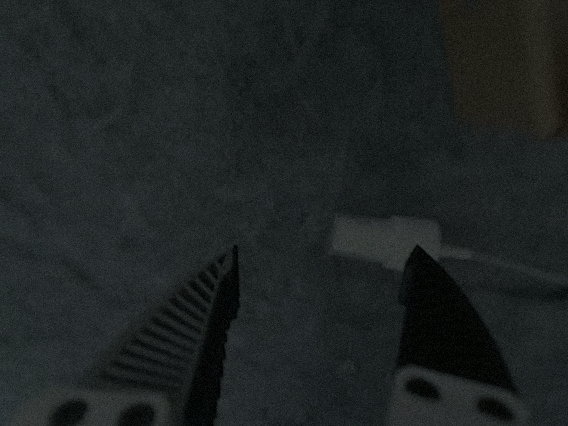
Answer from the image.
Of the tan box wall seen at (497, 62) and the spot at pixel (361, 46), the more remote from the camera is the spot at pixel (361, 46).
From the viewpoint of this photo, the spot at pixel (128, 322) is 18.0 centimeters away.
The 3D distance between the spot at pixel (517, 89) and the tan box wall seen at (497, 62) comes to 1.1 centimeters.
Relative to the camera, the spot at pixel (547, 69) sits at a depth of 9.9 centimeters.
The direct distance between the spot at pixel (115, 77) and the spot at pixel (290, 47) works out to 6.8 centimeters.
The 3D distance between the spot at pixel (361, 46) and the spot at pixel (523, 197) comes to 9.0 centimeters.
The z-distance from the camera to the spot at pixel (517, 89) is 10.8 centimeters.
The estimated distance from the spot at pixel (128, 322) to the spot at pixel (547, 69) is 17.8 centimeters.
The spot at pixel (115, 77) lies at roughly 15.4 centimeters from the camera.
